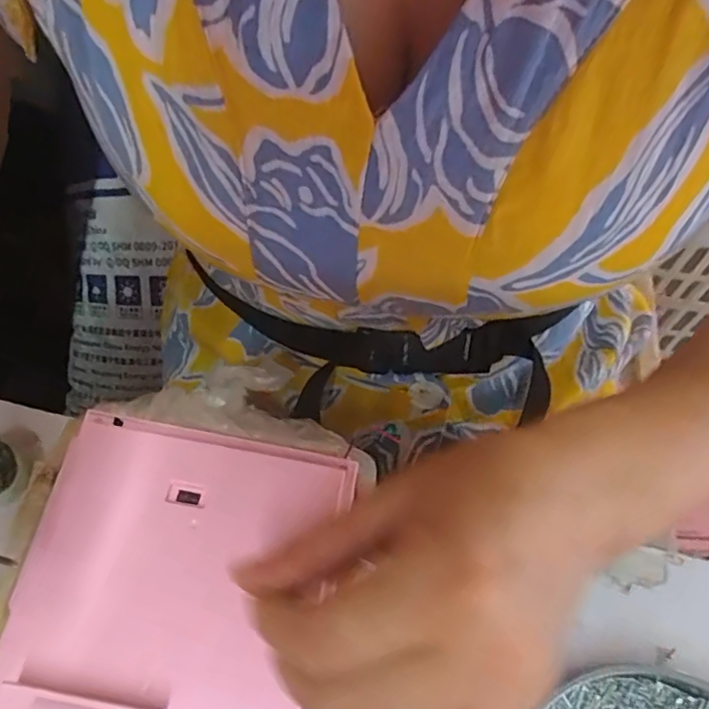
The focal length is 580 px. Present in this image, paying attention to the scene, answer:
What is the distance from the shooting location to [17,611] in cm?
20.6

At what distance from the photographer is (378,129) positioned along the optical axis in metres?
0.20

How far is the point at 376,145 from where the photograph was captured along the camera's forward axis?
0.21m

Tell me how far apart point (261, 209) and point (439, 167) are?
65 mm

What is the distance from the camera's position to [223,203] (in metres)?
0.23

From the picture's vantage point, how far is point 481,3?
0.602 ft

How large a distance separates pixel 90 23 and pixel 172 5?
0.03 metres

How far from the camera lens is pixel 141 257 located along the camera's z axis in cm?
85.8

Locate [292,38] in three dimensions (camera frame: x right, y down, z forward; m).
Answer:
(-0.019, -0.090, 0.192)

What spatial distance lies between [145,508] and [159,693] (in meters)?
0.07

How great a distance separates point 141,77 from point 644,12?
15.1 cm

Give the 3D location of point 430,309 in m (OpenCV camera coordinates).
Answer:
(0.032, -0.016, 0.265)

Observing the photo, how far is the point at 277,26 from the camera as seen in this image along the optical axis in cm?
18.9

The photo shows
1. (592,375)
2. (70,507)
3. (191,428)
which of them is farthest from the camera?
(592,375)

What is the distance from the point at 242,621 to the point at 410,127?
0.18 metres

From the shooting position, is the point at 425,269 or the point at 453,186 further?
the point at 425,269

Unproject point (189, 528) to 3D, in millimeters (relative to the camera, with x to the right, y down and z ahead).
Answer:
(-69, 73, 229)

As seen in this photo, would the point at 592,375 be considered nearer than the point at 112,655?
No

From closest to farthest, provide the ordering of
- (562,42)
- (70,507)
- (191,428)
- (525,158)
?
(562,42) → (525,158) → (70,507) → (191,428)

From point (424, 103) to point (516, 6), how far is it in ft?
0.11

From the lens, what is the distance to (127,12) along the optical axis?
19.9 cm

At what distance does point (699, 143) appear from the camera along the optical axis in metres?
0.21

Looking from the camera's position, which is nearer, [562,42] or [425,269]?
[562,42]
